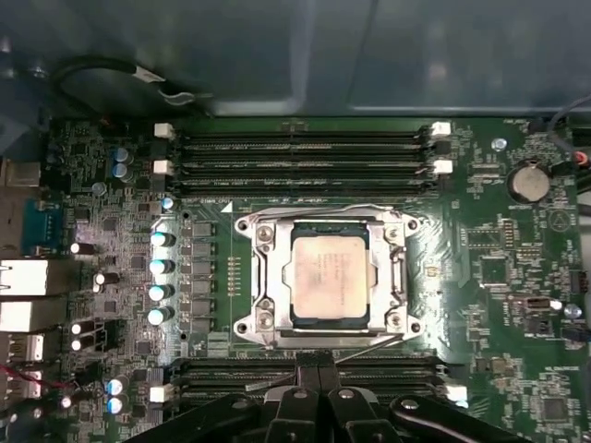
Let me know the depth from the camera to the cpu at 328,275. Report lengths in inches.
It's 7.6 in away.
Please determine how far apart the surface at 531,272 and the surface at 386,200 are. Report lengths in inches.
Just about 3.6 in.
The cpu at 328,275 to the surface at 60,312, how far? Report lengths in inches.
They're about 5.6 in apart.
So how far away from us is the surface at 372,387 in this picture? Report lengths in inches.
Looks like 7.6 in.
